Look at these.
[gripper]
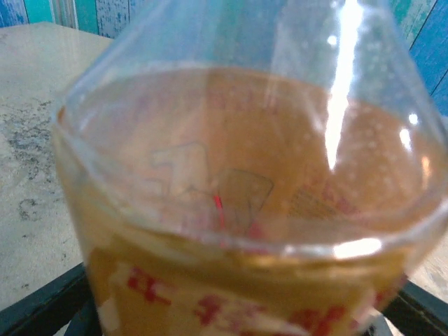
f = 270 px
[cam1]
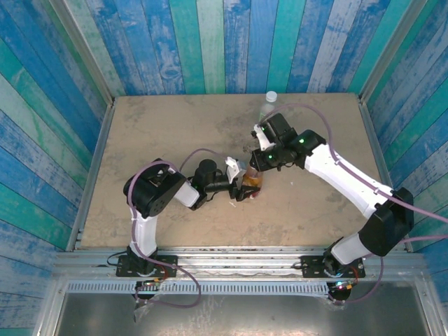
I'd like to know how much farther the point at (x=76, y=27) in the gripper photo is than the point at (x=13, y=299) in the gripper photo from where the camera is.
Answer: approximately 48.1 cm
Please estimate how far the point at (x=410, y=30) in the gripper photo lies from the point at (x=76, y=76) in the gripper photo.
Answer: approximately 56.4 cm
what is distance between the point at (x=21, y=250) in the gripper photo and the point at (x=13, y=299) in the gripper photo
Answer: approximately 3.2 cm
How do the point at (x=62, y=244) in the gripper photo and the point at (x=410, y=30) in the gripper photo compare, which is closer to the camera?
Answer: the point at (x=62, y=244) in the gripper photo
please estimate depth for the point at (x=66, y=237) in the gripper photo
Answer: approximately 18.0 cm
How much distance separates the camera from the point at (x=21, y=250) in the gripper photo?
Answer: approximately 16.6 cm
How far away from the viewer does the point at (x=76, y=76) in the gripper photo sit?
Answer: approximately 37.2 cm
